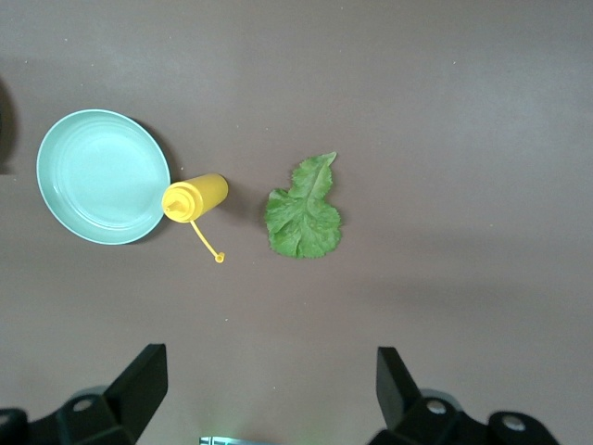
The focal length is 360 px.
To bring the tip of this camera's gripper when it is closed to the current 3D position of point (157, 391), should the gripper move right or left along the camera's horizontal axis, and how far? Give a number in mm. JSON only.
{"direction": "left", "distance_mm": 45}

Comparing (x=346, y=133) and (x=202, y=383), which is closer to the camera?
(x=346, y=133)

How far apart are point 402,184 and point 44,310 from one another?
62.8 centimetres

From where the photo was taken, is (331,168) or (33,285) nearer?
(331,168)

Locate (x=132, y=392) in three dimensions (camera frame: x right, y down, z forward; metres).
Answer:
(-0.055, 0.056, 0.119)

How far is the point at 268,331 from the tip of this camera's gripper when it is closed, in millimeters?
455

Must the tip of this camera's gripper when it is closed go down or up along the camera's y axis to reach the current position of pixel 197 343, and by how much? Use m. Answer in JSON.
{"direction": "down", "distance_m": 0.144}

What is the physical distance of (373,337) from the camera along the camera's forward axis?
0.60m

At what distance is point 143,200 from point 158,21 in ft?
0.83

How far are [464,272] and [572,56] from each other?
33.3cm

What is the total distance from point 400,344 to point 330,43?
0.48 metres

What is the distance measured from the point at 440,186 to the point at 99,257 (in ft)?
1.80

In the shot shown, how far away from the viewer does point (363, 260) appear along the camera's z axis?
0.56 m

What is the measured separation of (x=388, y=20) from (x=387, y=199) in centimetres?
24.6

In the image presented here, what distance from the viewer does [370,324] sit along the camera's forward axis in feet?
1.94

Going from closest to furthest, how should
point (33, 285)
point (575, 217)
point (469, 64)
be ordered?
1. point (469, 64)
2. point (575, 217)
3. point (33, 285)

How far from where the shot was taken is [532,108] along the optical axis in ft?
1.65

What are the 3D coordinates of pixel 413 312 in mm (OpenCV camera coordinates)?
(187, 145, 582)

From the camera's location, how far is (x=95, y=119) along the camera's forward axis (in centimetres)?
51.2

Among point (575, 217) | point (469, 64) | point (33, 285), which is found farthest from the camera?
point (33, 285)

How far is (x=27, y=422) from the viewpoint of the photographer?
0.352 ft

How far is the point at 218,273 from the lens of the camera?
0.58m

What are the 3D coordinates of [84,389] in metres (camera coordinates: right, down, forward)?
(-0.386, 0.299, 0.640)

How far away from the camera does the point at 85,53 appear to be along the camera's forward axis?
50.5 cm

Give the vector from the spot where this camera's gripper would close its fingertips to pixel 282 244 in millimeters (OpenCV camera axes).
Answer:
(-15, -29, 391)

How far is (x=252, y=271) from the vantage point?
1.890ft

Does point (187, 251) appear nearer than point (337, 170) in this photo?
No
